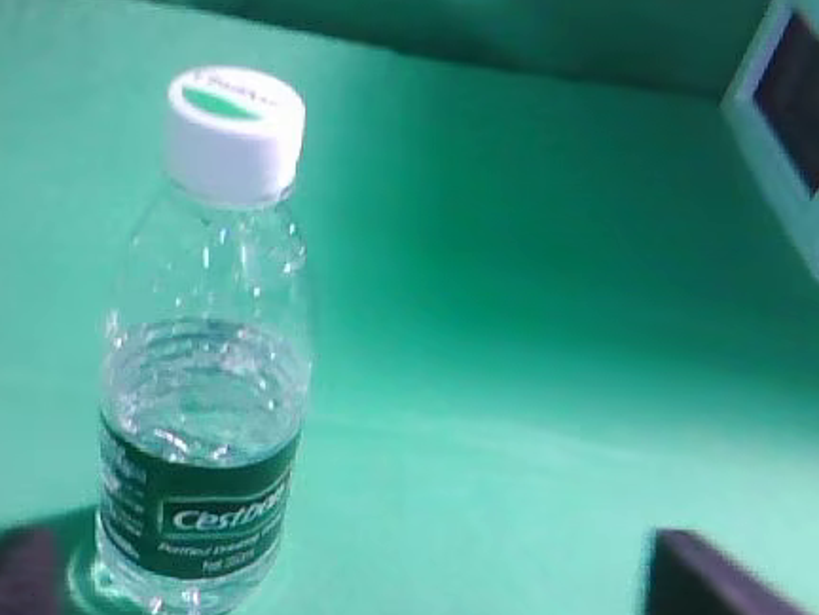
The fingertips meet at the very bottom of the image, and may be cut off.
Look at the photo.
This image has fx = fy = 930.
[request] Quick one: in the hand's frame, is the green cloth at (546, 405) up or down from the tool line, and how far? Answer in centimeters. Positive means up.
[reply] -10.2
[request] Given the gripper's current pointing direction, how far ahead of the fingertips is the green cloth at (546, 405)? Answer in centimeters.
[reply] 28.7
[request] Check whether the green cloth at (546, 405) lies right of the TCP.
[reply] yes
